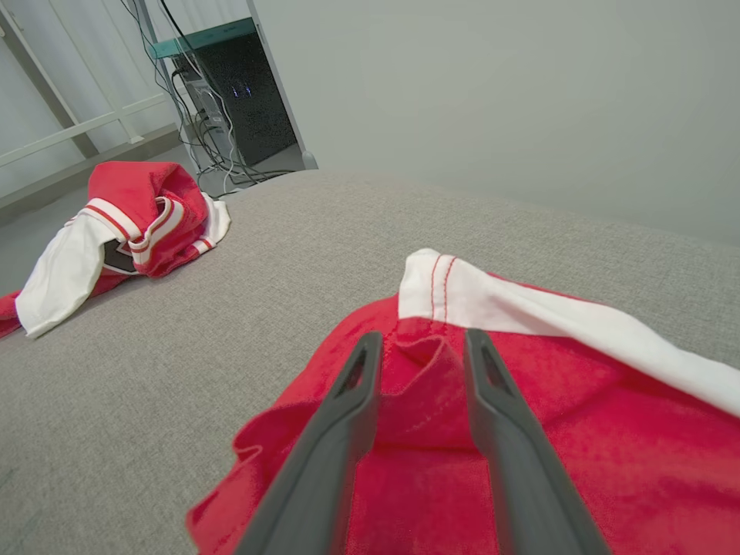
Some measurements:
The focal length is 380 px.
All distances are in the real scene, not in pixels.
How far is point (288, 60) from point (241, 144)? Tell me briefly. Approximately 29.7 inches.
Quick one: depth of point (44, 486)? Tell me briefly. Somewhere near 7.9 inches.
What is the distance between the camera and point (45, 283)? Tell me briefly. Estimated at 13.9 inches.
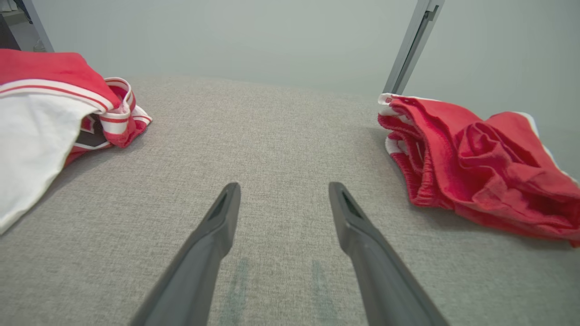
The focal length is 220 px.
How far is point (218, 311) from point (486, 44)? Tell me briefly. Approximately 33.6 inches.
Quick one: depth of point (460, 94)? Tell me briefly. Somewhere near 26.6 inches.
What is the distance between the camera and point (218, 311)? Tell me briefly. Estimated at 4.9 inches.
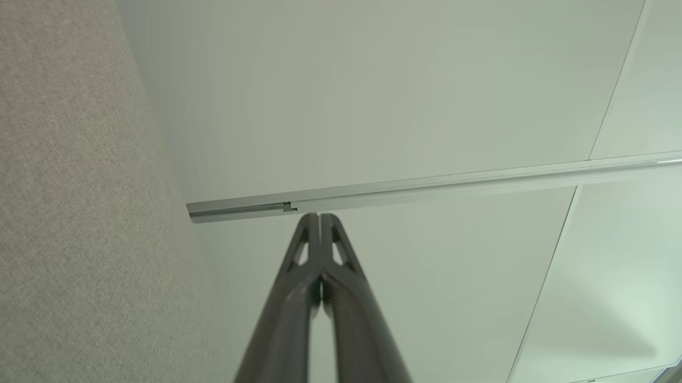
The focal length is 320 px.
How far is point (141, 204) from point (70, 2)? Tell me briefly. Approximately 6.8 inches.
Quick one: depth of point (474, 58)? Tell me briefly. Somewhere near 26.1 inches.
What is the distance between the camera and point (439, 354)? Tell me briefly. Estimated at 45.7 inches.
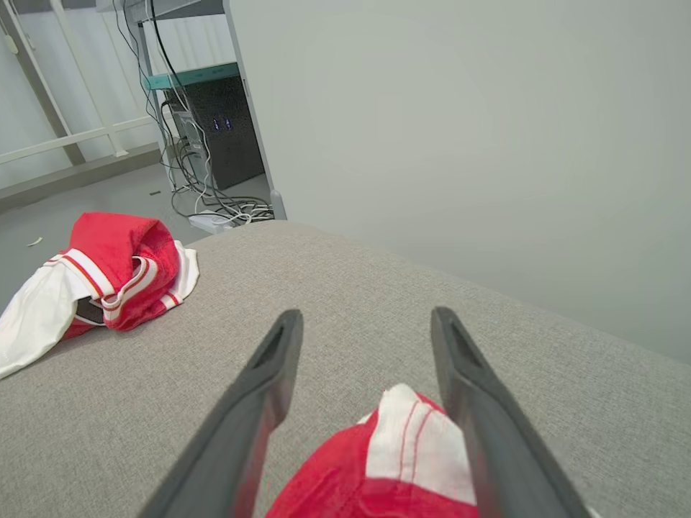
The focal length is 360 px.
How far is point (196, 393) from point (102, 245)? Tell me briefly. Approximately 7.2 inches.
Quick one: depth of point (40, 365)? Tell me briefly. Somewhere near 11.8 inches.
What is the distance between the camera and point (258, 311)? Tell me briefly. Estimated at 12.5 inches.
